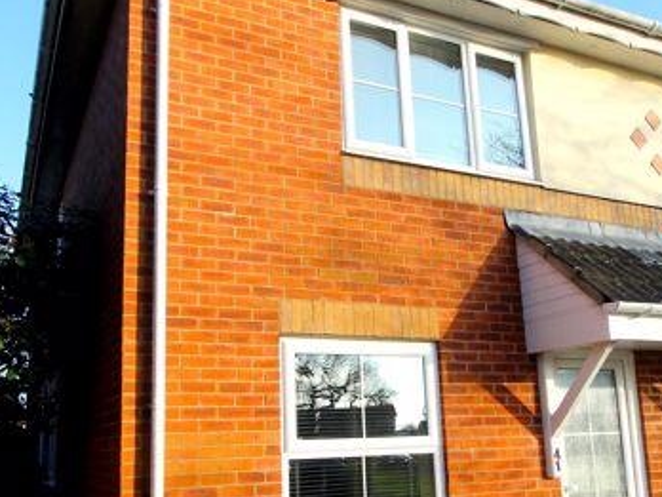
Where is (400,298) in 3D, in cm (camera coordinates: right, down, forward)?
(55, 40, 579)

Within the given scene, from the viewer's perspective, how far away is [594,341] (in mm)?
5595

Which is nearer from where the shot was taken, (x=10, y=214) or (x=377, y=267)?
(x=377, y=267)

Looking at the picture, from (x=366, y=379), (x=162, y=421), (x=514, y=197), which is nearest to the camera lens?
(x=162, y=421)

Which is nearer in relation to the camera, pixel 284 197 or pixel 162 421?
pixel 162 421

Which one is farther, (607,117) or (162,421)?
(607,117)

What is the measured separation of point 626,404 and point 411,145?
123 inches

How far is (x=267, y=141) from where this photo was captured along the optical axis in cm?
570

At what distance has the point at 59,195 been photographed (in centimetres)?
1027

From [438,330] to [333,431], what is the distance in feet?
3.98

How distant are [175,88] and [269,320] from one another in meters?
1.83

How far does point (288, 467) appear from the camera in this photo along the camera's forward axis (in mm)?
5038

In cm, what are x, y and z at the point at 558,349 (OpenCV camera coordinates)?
(189, 85, 606)

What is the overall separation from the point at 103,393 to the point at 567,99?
5.17 m

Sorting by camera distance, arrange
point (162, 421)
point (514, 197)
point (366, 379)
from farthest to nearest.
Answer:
point (514, 197) > point (366, 379) > point (162, 421)

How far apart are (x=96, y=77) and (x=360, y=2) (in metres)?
2.72

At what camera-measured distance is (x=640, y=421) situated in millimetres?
6718

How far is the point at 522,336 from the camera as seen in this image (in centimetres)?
622

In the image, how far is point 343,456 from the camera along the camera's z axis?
5260 mm

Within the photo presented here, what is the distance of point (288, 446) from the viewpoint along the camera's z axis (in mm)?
5068

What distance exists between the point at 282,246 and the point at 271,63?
150cm

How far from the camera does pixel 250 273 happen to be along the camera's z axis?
5313 millimetres

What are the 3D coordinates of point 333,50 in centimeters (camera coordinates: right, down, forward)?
(2, -162, 626)
